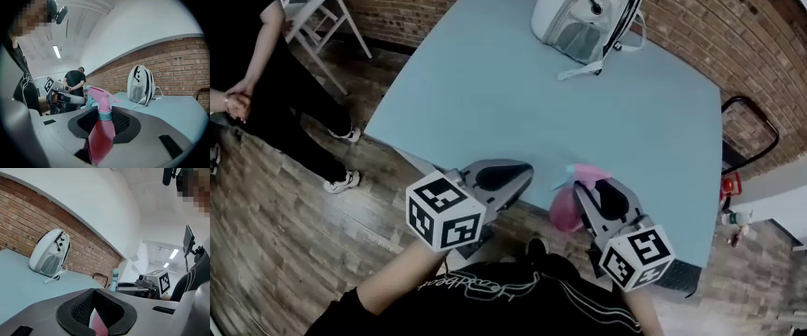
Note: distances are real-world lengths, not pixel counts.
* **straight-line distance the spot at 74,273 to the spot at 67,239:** 52 cm
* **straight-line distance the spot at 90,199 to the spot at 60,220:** 46 cm
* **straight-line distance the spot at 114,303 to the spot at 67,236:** 58 cm
